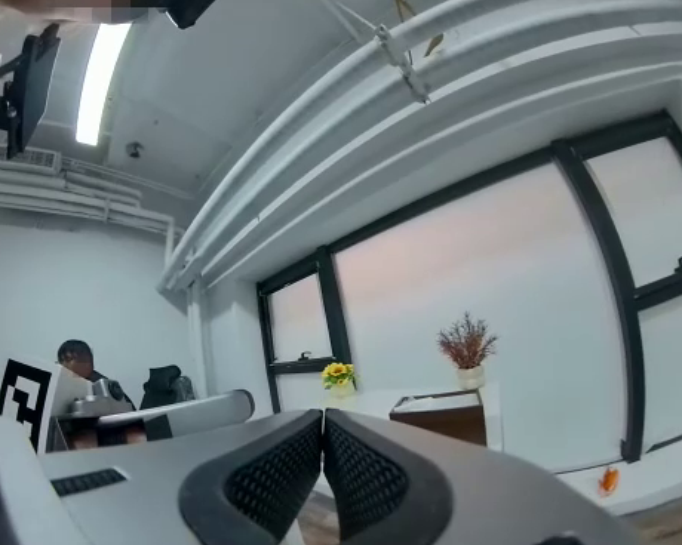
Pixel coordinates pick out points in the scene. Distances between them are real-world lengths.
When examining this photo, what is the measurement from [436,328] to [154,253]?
3266mm

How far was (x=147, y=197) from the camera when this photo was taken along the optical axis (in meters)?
2.263

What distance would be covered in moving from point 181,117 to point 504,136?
2.741 metres

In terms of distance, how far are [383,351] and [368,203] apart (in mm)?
976

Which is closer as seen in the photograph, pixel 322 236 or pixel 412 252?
pixel 412 252

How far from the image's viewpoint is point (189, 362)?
7.413 feet

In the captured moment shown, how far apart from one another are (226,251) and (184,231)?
109.6cm

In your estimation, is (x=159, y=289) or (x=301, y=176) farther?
(x=159, y=289)

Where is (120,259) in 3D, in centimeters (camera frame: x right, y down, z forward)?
(-264.0, -24.2, 203.6)

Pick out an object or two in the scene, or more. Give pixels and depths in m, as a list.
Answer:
- holder (449, 412): 0.387 m

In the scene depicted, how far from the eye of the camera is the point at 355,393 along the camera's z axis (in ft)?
3.502

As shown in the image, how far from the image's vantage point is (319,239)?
1708mm

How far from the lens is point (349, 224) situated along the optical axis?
1572 millimetres

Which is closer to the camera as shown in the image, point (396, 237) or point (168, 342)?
point (396, 237)

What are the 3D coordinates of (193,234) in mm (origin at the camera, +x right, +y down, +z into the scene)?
(-1159, -327, 1583)

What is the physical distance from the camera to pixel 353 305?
166.5cm

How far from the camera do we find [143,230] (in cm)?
235.9

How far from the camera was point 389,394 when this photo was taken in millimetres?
913
